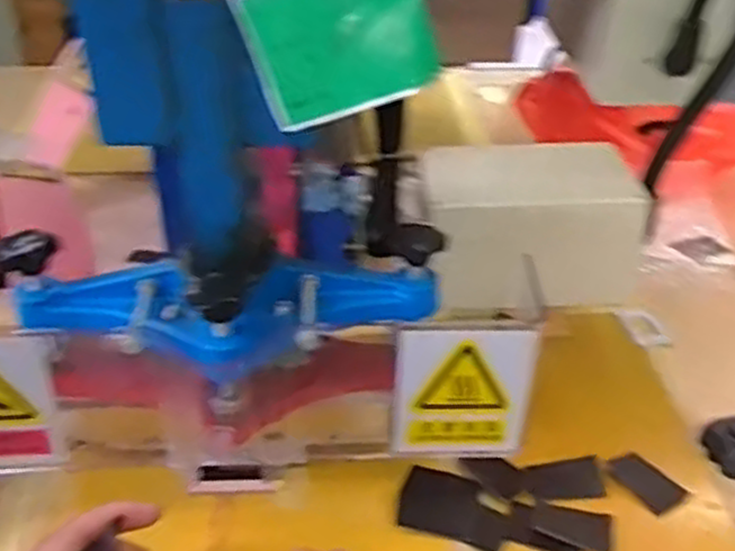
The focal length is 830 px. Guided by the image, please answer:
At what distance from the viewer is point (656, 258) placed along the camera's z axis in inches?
32.91

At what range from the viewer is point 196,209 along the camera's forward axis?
0.50 m

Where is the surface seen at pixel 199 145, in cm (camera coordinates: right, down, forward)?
(-9.6, -7.5, 48.3)

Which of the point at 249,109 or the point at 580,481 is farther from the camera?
the point at 580,481

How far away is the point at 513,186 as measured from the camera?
0.61m

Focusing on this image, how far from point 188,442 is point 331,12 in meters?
0.31

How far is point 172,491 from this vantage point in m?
0.58

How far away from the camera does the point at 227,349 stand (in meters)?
0.49

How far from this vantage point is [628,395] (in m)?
0.66

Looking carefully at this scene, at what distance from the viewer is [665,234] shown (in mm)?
876

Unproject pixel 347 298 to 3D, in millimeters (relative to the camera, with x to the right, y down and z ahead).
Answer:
(-13, 15, 528)

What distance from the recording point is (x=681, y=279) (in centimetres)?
82.0

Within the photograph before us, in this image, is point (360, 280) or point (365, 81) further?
point (360, 280)

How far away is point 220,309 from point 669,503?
353 millimetres

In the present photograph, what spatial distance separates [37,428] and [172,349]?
0.10m

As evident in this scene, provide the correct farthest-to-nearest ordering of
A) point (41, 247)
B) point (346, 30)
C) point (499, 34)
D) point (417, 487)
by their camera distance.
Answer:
point (499, 34)
point (417, 487)
point (41, 247)
point (346, 30)

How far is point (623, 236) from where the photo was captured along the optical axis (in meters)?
0.61

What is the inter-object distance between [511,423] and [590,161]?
234mm

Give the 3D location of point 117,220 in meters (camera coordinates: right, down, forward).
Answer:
(-0.268, -0.059, 0.902)

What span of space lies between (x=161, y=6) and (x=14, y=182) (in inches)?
10.69

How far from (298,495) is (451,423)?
0.439ft

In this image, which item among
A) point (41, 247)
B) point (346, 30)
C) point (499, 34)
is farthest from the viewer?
point (499, 34)

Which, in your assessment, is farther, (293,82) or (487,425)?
(487,425)
